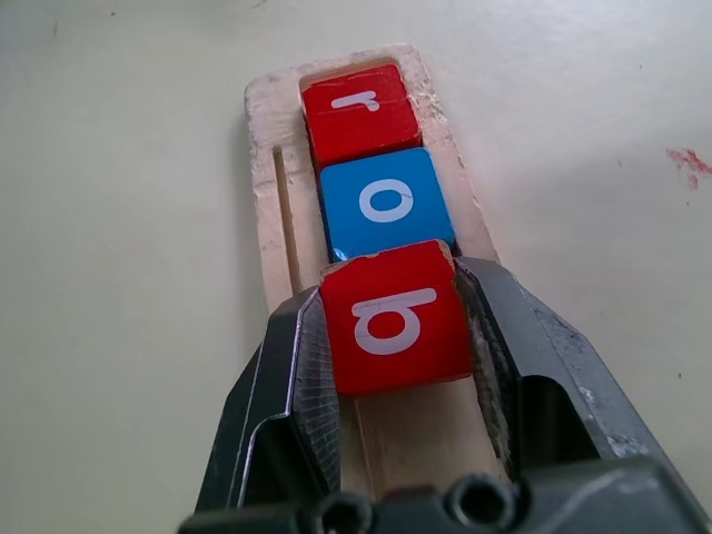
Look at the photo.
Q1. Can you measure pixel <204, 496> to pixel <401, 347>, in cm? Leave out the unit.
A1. 4.8

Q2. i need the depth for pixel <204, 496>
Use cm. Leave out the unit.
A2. 5.7

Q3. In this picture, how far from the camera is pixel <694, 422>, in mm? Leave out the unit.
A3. 100

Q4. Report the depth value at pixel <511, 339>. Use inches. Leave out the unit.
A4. 2.6

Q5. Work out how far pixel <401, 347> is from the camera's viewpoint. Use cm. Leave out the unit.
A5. 9.2

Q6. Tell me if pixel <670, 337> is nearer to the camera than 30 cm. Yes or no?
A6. yes

